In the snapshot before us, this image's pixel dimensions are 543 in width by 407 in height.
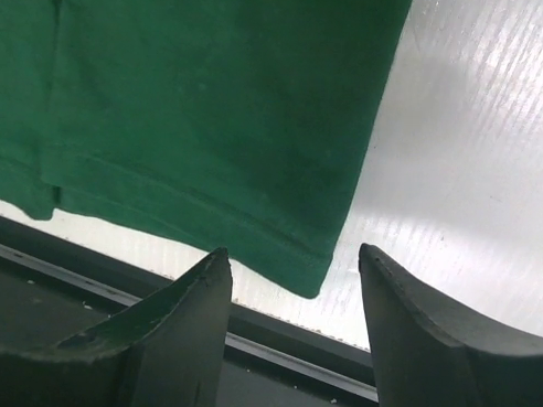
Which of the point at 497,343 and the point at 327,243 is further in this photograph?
the point at 327,243

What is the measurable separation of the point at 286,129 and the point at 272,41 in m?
0.03

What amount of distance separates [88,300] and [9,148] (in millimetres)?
94

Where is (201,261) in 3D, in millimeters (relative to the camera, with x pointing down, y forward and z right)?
(17, 130, -21)

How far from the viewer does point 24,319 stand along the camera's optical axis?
277 millimetres

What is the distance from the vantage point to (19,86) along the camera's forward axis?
0.21 metres

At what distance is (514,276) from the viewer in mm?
171

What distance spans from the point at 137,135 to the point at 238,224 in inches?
2.34

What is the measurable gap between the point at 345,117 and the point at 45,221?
0.18 metres

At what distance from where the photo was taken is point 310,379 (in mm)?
226

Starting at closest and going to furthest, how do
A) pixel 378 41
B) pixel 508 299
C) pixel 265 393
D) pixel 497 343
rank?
pixel 497 343, pixel 378 41, pixel 508 299, pixel 265 393

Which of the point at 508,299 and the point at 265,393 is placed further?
the point at 265,393

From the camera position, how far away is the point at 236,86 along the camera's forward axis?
0.571ft

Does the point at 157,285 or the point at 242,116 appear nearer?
the point at 242,116

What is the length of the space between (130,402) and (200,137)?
0.14 meters

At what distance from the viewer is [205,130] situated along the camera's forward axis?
0.19m

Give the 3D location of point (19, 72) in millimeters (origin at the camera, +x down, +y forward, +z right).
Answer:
(-61, 205, -116)

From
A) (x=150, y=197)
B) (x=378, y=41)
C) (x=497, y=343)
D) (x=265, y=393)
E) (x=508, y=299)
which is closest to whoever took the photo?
(x=497, y=343)

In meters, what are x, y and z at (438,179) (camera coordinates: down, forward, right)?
(-0.010, 0.166, 0.066)

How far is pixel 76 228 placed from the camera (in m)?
0.24

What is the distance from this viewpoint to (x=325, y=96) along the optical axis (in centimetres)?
16.5

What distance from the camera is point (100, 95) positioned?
187 mm

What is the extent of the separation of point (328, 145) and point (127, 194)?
100mm
